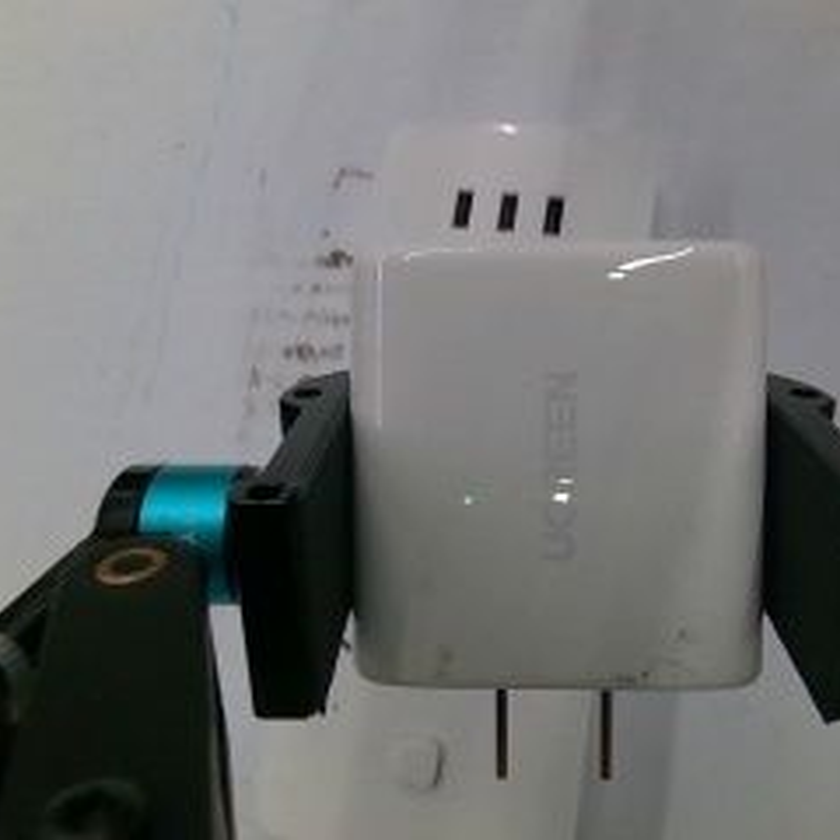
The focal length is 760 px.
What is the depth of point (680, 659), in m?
0.090
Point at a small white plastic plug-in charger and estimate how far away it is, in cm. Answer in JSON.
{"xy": [558, 348], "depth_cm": 8.9}
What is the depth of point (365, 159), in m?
0.282
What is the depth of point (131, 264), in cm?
28.5
